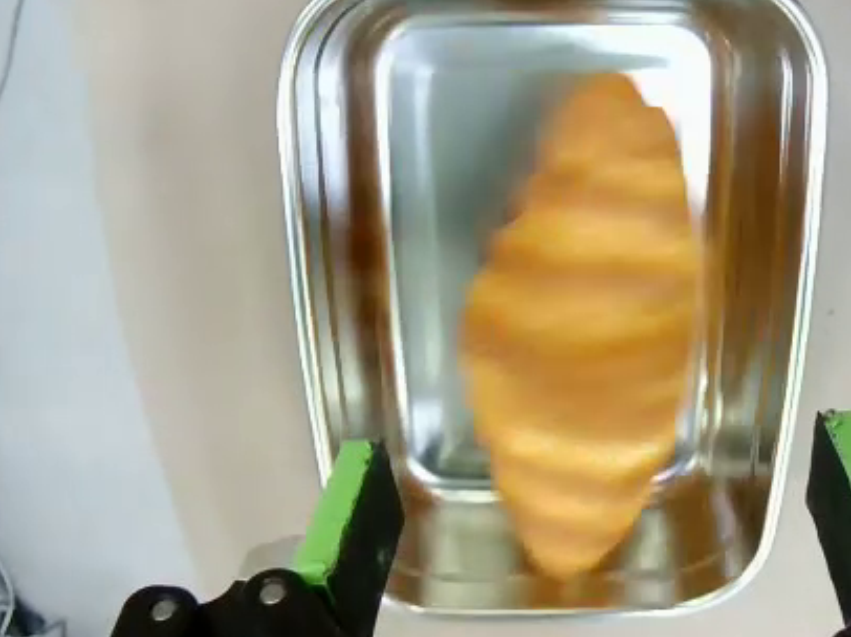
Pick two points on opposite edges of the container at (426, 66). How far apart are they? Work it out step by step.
True span ≈ 12.8 cm
Edges: (294, 284), (810, 284)
Span in pixels = 810 - 294 = 516 px
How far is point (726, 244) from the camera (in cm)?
23.0
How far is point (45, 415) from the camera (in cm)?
124.6
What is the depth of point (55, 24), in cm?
106.2
